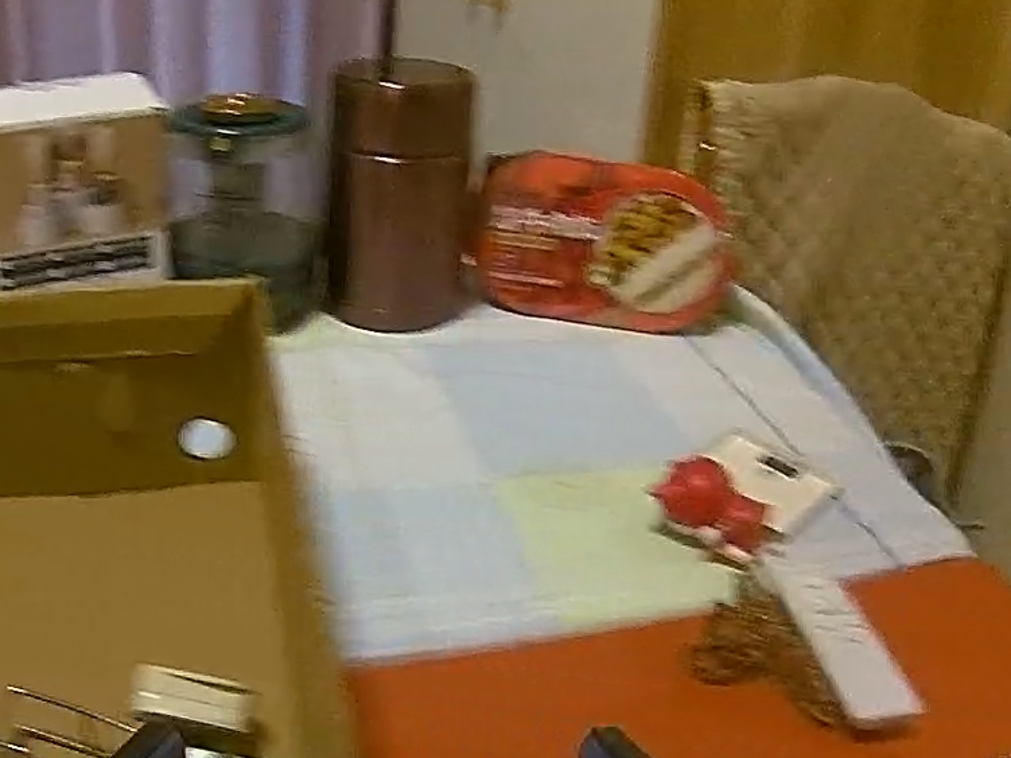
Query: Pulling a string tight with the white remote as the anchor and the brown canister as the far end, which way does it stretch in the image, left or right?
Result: left
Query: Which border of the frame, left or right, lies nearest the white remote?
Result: right
